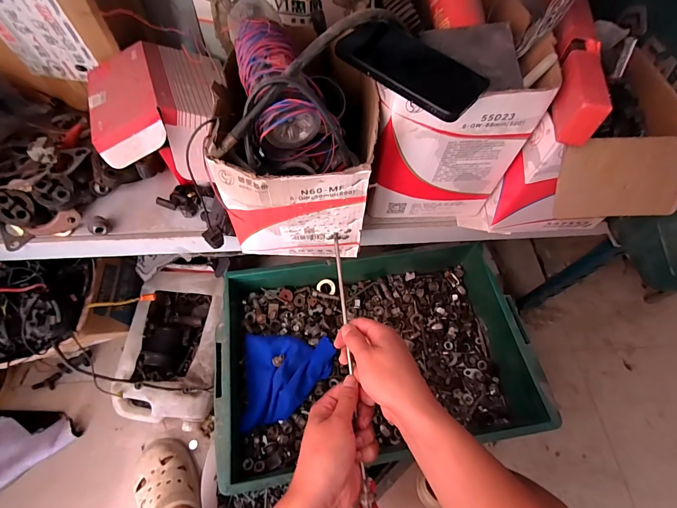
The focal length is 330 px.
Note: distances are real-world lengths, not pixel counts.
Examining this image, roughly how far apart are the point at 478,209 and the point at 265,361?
0.46 metres

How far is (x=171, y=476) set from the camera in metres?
0.70

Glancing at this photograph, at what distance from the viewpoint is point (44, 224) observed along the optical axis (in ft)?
1.70

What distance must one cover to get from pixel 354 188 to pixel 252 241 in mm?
181

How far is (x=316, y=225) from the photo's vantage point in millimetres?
433

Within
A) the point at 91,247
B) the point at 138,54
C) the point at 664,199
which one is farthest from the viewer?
the point at 91,247

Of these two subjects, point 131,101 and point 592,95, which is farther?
point 131,101

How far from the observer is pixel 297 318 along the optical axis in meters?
0.69

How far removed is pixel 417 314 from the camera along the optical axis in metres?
0.72

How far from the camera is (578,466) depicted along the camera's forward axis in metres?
0.79

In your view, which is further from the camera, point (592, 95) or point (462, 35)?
point (462, 35)

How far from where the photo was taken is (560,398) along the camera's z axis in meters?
0.86

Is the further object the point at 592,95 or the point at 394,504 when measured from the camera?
the point at 394,504

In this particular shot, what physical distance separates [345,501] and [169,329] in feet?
2.18

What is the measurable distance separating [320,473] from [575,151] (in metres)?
0.44

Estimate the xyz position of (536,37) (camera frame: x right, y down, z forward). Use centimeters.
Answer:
(24.1, -26.4, 40.6)

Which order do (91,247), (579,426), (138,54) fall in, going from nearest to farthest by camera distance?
1. (138,54)
2. (91,247)
3. (579,426)

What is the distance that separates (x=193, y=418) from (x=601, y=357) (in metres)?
1.06

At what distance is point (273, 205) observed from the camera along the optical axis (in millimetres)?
386

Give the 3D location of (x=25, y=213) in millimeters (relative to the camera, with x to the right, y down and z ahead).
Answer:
(-465, -61, 496)

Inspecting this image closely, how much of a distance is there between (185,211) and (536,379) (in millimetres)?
655

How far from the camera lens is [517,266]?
1012mm

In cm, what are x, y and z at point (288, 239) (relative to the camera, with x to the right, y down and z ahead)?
(-6.9, -2.1, 46.0)
